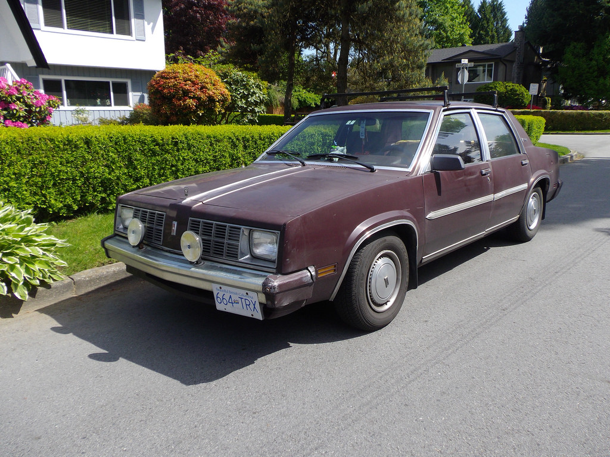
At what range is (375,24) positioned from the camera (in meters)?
20.0

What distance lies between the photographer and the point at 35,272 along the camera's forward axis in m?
4.42

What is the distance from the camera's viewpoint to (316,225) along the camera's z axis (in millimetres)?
3256

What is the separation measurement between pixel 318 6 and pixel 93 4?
8846mm

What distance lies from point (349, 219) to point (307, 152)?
1.52m

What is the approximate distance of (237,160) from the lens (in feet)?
27.0

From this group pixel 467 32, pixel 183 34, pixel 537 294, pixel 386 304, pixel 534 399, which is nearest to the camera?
pixel 534 399

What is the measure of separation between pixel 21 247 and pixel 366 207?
10.0ft

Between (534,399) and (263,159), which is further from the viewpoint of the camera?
(263,159)

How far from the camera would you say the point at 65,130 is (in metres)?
6.60

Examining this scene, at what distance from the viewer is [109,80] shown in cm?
1981

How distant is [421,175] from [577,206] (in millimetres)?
5622

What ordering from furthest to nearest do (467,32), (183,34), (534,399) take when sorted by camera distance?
(467,32) > (183,34) > (534,399)

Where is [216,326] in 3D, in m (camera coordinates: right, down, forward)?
(-0.70, 0.78, 4.04)

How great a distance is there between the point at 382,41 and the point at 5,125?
15.9 meters

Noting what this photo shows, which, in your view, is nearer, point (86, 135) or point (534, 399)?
point (534, 399)

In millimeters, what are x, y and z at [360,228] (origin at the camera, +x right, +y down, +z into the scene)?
(387, -2, 3539)

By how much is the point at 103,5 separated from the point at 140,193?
18138 millimetres

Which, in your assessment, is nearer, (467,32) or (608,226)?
(608,226)

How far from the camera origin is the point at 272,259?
10.5 ft

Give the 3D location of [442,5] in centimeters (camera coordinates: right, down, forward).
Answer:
(1658, -2690, 6131)

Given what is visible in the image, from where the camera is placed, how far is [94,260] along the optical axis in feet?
17.2

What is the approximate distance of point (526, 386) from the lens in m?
3.08
